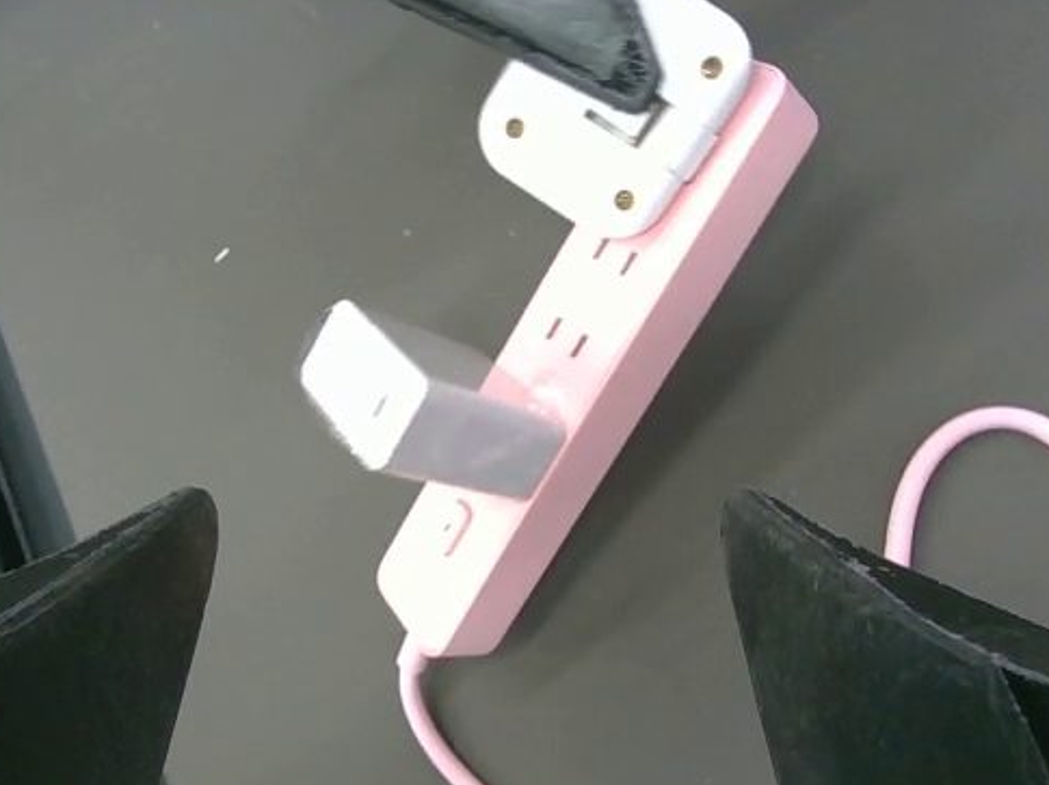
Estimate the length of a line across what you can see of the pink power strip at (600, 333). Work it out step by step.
Actual size: about 19.7 cm
Opposite edges: (411, 636), (767, 68)
Size in the image = sqrt((767 - 411)^2 + (636 - 68)^2) = 670 px
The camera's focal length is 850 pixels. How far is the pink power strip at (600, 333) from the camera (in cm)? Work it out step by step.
Distance from the camera = focal length * actual size / size in the image = 850 * 19.7 / 670 = 25.0 cm
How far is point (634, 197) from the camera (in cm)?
22.8
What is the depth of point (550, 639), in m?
0.293
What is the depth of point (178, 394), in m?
0.367
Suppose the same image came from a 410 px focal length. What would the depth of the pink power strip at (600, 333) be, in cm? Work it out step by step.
Distance from the camera = focal length * actual size / size in the image = 410 * 19.7 / 670 = 12.1 cm
